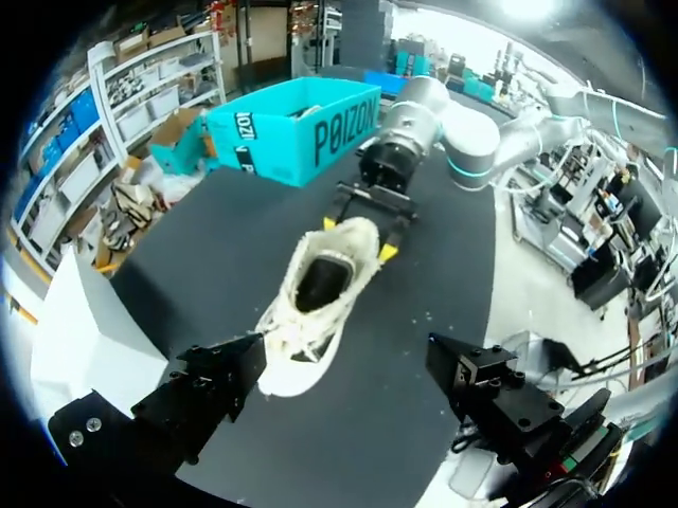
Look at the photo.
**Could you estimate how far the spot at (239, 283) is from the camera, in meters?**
Approx. 0.312 m

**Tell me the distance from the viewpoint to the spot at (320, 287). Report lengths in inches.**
Approx. 9.3 in

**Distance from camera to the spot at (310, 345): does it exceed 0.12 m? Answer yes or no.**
Yes

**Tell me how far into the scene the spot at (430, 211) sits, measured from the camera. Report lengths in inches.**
Approx. 16.8 in

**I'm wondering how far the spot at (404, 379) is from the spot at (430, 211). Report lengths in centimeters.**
Approx. 32.3 cm

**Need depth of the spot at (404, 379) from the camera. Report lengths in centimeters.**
Approx. 25.2 cm

